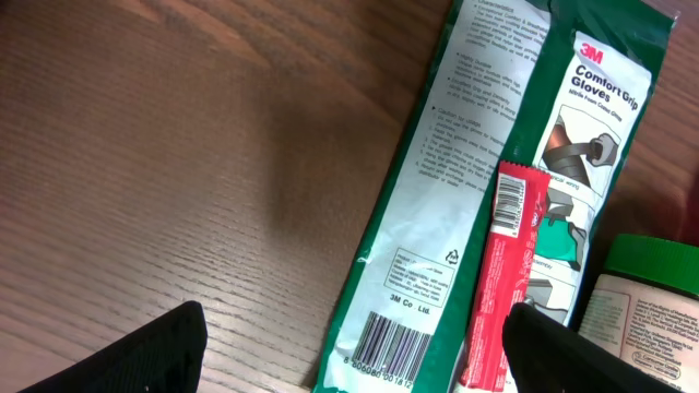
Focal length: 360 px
Of point <588, 370> and point <474, 269>, which one is farther from the camera?
1: point <588, 370>
2: point <474, 269>
2
Of point <623, 168> and point <61, 210>, which one is farther from the camera?
1: point <623, 168>
2: point <61, 210>
1
Of point <676, 98> and point <262, 371>, which one is farther from the camera?
1: point <676, 98>
2: point <262, 371>
1
How far apart are point <623, 168> and point <474, 269> in real space, point to point?
1: 0.12 m
2: 0.20 m
1
Less than 0.5 m from the camera: is that where point <351, 254> is?
1: Yes
2: No
1
